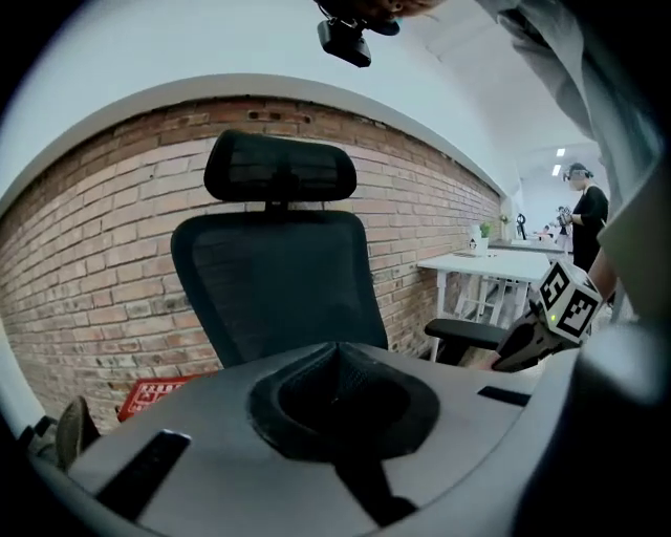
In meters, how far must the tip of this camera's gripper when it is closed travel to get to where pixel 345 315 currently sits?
0.337

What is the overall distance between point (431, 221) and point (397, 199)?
30.6 cm

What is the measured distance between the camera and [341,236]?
495 mm

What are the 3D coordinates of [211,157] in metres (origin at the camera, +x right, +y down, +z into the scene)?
(-0.222, -0.196, 0.210)

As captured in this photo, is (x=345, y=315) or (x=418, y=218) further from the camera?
(x=418, y=218)

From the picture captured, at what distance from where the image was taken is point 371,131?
612 millimetres

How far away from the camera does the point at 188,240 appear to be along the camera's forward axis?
265mm

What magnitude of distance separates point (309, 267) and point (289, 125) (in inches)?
21.24

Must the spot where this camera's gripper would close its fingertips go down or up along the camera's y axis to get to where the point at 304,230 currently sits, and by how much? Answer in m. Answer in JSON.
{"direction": "up", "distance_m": 0.155}

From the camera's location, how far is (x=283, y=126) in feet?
1.490

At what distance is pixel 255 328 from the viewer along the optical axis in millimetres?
311

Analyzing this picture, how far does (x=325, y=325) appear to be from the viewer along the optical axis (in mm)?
397

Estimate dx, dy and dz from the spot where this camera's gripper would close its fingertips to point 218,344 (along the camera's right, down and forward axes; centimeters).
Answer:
(-23.1, 10.0, 13.9)

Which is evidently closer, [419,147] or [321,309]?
[321,309]

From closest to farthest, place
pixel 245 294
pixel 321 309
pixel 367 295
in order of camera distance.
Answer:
pixel 245 294, pixel 321 309, pixel 367 295

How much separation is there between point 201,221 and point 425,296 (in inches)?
41.55

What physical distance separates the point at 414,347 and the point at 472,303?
1.014 metres

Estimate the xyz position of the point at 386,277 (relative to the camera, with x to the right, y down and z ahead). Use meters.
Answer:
(0.243, 0.055, 0.706)

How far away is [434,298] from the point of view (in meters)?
0.910

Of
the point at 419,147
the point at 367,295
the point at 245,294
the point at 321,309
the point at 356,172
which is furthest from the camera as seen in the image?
the point at 419,147

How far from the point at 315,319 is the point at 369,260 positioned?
37.0 cm

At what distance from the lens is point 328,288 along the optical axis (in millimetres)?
432

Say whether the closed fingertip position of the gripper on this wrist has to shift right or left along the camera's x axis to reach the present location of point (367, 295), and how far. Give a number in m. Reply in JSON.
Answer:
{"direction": "right", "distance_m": 0.099}

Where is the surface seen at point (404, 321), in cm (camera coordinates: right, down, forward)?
(38.4, 30.5, 79.3)

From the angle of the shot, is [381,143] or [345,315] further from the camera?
[381,143]

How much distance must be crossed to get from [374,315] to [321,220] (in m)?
0.341

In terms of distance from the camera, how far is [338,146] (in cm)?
55.2
